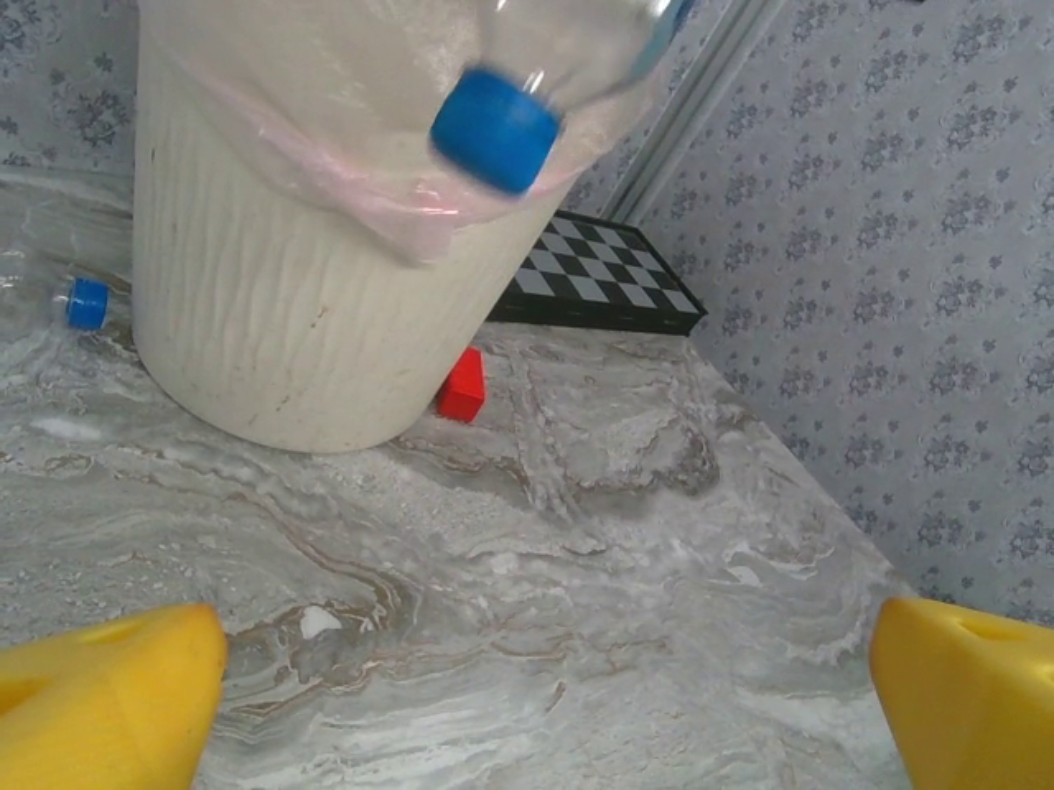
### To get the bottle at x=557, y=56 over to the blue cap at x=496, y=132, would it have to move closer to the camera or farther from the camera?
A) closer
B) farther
A)

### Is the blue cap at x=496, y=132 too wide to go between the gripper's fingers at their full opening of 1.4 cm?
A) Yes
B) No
A)

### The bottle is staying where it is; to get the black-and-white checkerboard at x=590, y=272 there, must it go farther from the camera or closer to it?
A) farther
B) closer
B)

